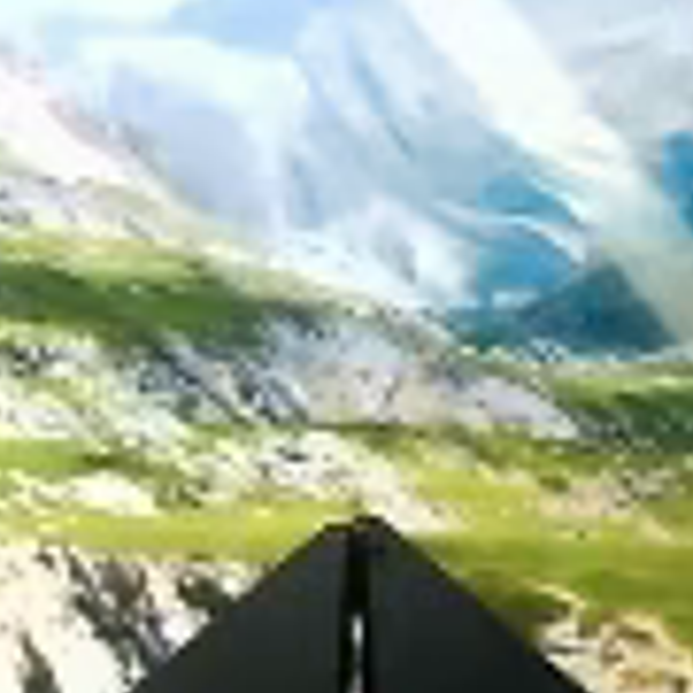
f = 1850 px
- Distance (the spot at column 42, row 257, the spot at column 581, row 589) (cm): 25.7
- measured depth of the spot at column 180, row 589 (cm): 70.2
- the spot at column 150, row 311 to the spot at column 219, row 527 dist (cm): 9.6
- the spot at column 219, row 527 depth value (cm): 72.1
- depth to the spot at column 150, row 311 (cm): 75.5
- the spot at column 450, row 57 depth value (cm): 86.3
